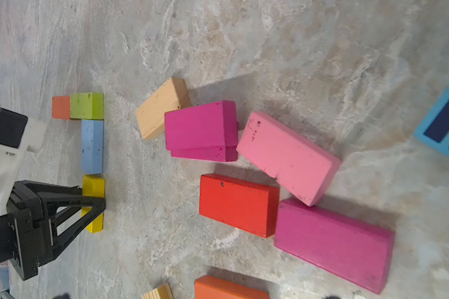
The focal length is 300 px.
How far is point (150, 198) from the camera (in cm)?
30.7
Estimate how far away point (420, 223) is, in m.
0.153
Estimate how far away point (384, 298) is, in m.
0.165
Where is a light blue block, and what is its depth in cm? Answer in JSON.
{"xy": [92, 126], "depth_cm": 35.9}
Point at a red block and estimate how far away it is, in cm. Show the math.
Pixel: (239, 203)
Opposite edges: (233, 226), (243, 180)
Span in the image = sqrt((243 - 233)^2 + (226 - 180)^2) = 47 px
Real span: about 3.2 cm
Distance from the camera = focal length * real span / span in the image = 300 * 3.2 / 47 = 20.4 cm
